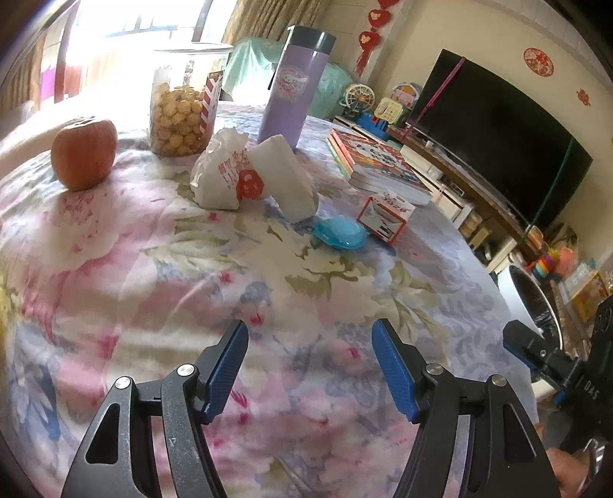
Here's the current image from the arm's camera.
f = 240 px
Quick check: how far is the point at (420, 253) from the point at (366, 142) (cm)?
They're about 27.8cm apart.
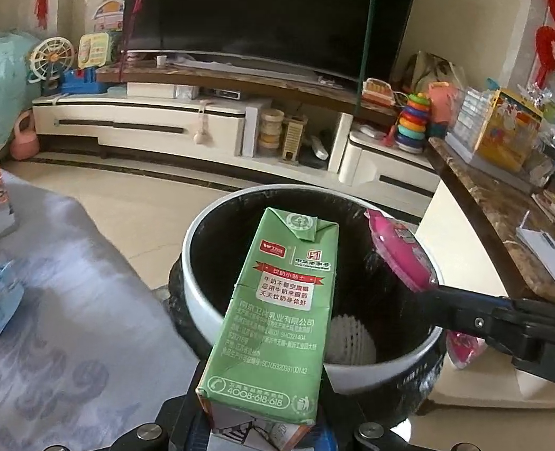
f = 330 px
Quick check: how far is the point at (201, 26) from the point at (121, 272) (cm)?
They're about 123.4cm apart.
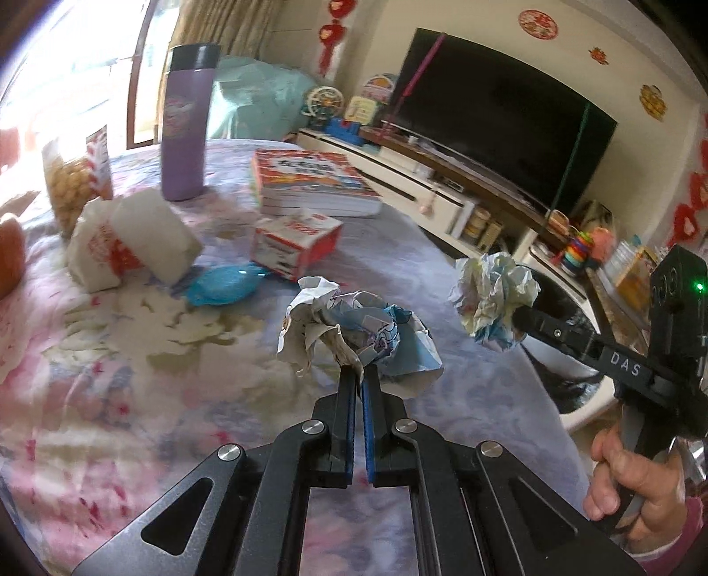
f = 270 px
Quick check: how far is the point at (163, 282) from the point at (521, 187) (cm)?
They're about 146.0cm apart.
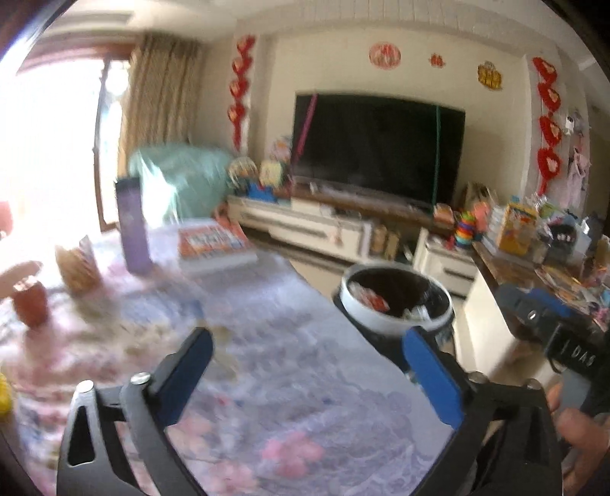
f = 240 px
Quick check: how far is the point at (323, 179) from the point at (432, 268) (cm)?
They're about 92.6cm apart.
